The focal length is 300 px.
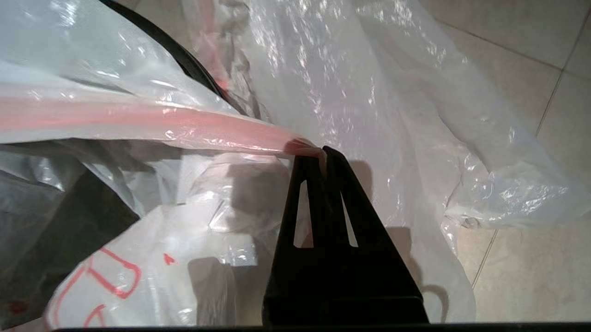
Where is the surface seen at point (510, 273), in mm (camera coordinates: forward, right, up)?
(361, 263, -130)

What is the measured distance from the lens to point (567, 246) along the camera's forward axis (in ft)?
1.192

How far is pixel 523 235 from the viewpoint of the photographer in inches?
14.42

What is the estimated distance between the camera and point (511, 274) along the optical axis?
1.182 ft

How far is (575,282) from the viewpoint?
1.169 feet

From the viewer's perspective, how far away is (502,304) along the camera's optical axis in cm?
35.7

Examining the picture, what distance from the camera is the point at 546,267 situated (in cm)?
36.0

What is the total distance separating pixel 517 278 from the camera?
0.360 meters

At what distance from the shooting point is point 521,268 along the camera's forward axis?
1.184 feet

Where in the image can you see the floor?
(502, 80)
